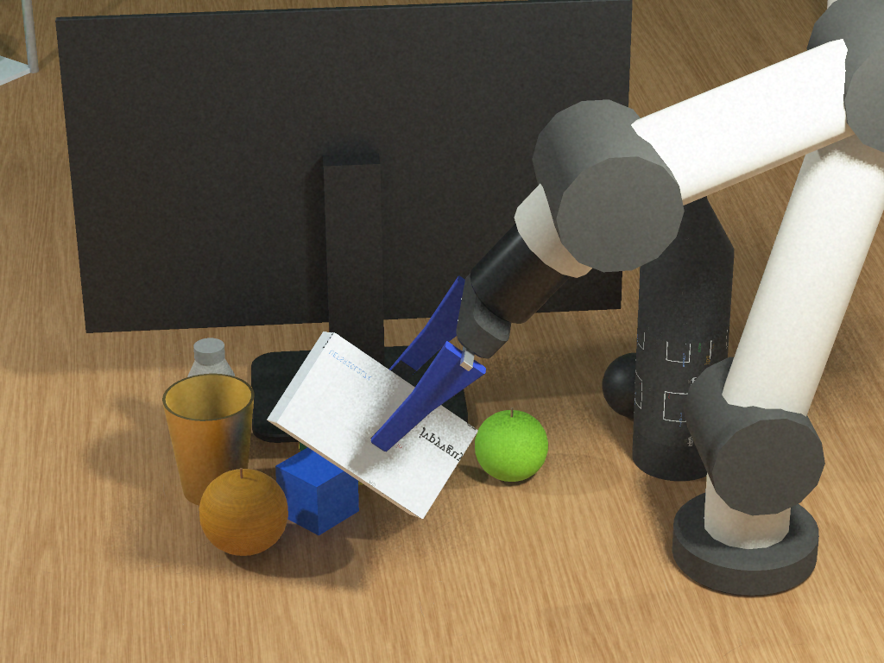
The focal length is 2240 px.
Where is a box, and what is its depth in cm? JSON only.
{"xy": [355, 411], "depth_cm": 193.3}
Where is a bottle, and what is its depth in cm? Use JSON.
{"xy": [679, 339], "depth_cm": 211.1}
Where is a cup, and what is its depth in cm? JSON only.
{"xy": [208, 428], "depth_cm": 209.8}
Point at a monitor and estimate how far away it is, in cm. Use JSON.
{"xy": [318, 161], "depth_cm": 219.3}
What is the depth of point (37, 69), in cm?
308.6
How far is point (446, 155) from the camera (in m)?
2.201
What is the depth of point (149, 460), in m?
2.228
